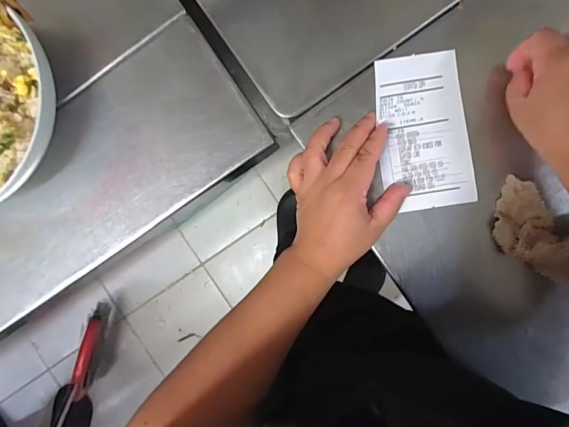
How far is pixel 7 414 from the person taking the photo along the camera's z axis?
1.359 m

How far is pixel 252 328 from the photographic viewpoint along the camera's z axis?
29.5cm

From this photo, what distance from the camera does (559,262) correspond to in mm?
282

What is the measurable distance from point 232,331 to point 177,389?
0.178ft

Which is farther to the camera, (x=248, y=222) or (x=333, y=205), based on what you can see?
(x=248, y=222)

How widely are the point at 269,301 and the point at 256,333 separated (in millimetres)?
26

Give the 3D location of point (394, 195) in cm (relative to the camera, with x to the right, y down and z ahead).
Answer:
(9.4, -1.5, 31.9)

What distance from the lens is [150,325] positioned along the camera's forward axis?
122.4 cm

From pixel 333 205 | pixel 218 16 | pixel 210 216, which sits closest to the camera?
pixel 333 205

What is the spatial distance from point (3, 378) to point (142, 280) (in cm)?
58.4

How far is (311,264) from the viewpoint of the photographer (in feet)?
1.017

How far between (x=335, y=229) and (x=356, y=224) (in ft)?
0.057

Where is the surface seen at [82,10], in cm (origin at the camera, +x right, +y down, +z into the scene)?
(-18.7, -19.0, 36.3)

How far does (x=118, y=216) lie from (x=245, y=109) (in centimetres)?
15.4

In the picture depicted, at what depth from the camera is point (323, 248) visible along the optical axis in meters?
0.309

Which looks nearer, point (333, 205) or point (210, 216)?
point (333, 205)

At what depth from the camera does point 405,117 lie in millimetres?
329

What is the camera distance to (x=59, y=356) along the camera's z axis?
1301 millimetres

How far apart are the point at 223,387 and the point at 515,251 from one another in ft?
0.826

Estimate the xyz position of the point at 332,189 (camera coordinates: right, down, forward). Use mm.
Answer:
(39, -20, 305)

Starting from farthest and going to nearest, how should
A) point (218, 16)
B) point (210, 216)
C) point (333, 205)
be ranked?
point (210, 216) > point (218, 16) > point (333, 205)

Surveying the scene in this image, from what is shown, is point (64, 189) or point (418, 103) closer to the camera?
point (418, 103)

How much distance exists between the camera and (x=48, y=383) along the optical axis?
130.5 centimetres
